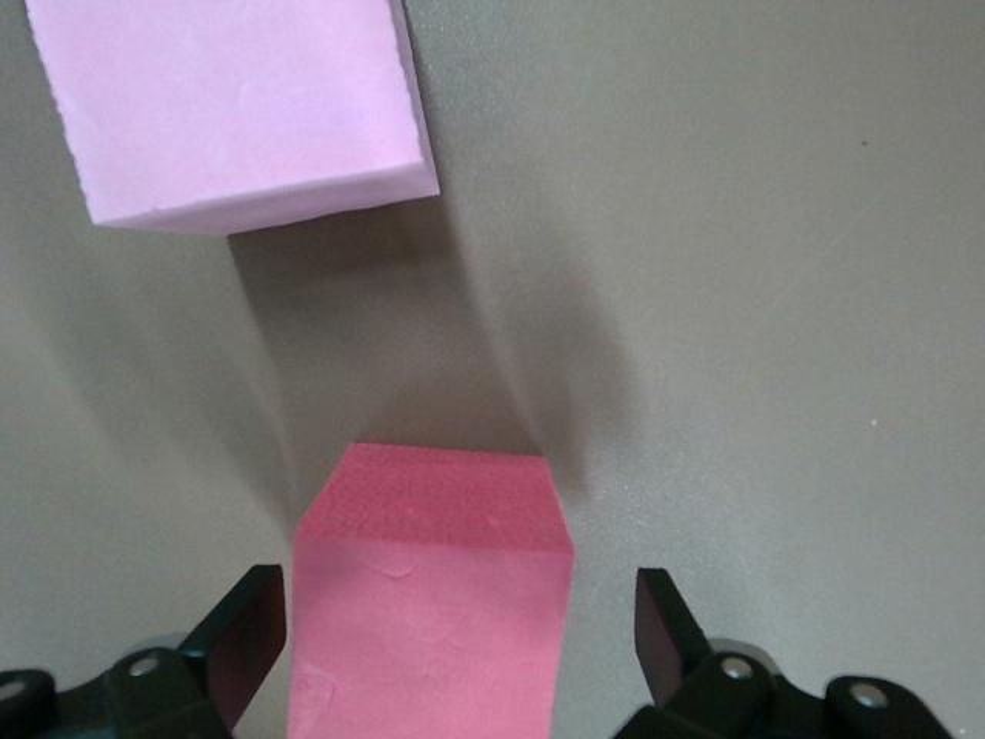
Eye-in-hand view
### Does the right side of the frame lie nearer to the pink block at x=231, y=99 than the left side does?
No.

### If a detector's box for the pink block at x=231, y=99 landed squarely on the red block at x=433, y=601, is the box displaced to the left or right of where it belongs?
Right.

